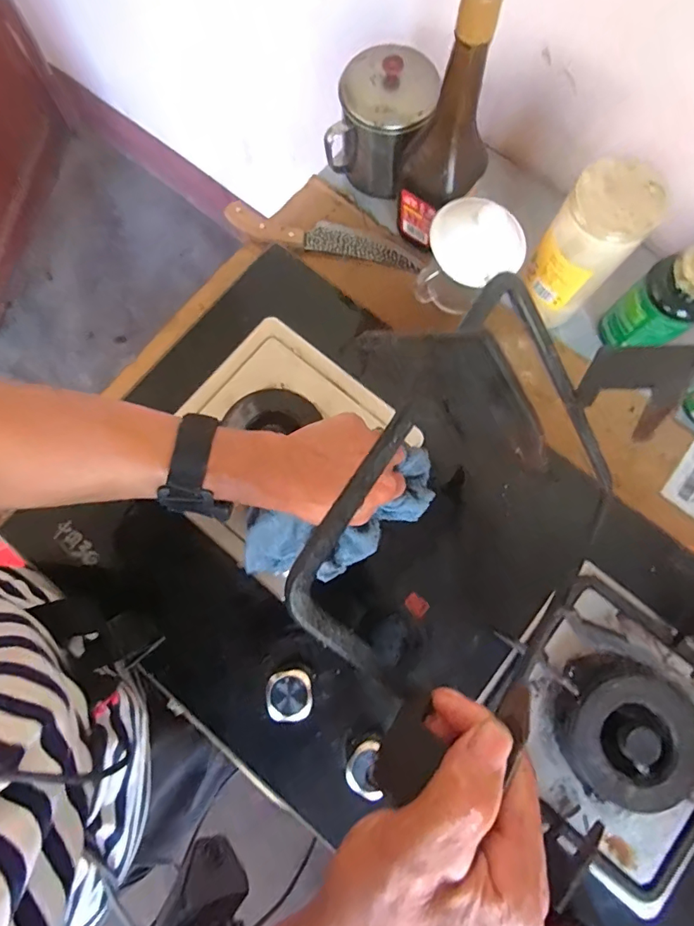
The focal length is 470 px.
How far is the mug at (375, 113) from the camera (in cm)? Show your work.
Endpoints: (413, 48), (352, 185)
Actual size ~ 18.3 cm
Size in pixels = sqrt((413 - 352)**2 + (185 - 48)**2) = 150 px
Depth = focal length * actual size / size in pixels = 470 * 18.3 / 150 = 57.3 cm
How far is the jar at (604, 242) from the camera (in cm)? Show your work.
Endpoints: (656, 172), (533, 301)
Actual size ~ 19.0 cm
Size in pixels = sqrt((656 - 533)**2 + (301 - 172)**2) = 178 px
Depth = focal length * actual size / size in pixels = 470 * 19.0 / 178 = 50.2 cm
